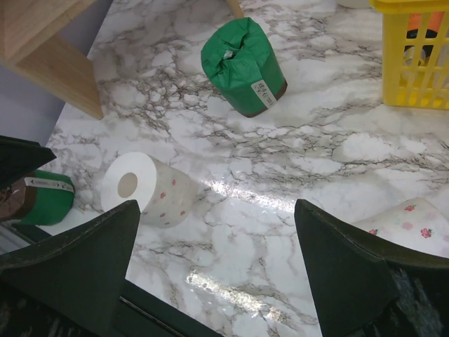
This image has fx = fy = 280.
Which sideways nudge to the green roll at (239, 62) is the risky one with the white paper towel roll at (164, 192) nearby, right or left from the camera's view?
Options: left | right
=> left
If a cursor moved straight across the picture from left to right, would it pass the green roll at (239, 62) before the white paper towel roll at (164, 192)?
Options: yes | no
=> no
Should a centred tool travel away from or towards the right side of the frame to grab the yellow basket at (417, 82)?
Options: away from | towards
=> towards
